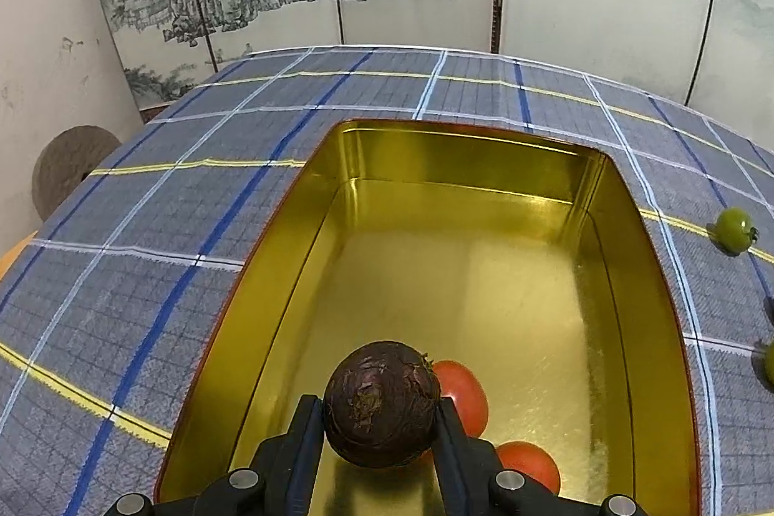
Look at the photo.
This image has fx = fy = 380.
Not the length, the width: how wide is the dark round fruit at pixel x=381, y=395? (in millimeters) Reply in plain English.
That'd be about 34 mm.
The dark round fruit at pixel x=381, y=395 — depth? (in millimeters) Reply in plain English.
Roughly 107 mm.
